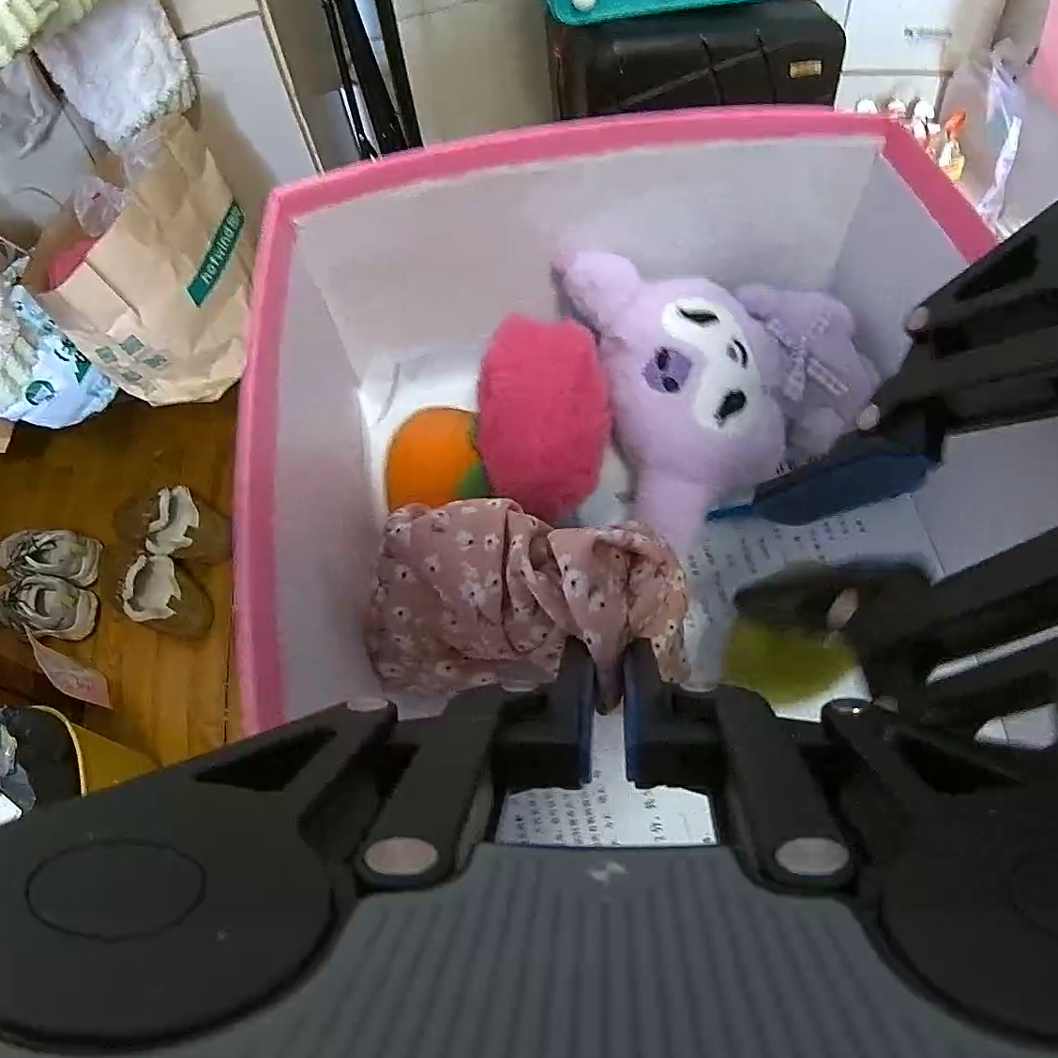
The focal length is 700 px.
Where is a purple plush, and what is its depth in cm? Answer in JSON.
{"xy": [694, 371], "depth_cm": 21.5}
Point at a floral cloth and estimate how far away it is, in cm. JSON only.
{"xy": [481, 587], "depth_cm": 15.8}
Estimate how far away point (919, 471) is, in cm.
15.3
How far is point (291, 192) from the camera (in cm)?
17.8
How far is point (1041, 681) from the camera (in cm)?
9.0
